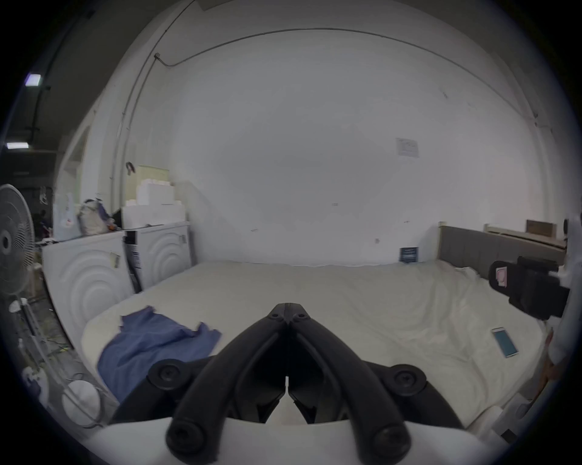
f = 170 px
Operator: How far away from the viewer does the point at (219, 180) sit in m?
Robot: About 1.38 m.
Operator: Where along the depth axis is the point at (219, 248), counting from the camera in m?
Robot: About 1.45 m.
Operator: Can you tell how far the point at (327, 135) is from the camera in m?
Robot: About 1.22 m.
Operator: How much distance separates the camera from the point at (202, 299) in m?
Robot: About 0.71 m.
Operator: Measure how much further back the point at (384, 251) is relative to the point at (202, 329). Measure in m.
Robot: About 0.78 m.
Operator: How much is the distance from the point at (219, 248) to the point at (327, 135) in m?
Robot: About 1.33 m.
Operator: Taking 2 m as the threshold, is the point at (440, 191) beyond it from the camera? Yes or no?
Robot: No.
